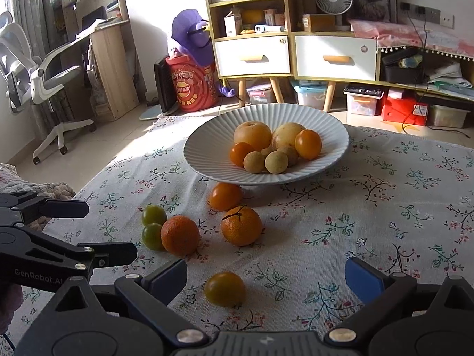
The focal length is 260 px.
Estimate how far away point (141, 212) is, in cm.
28.5
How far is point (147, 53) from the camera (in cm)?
145.8
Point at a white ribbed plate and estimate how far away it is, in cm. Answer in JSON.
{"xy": [205, 158], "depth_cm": 31.2}
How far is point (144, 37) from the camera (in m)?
1.375
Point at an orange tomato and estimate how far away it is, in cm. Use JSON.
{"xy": [225, 196], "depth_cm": 26.8}
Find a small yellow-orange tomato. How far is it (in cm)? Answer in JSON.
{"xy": [224, 289], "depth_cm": 18.5}
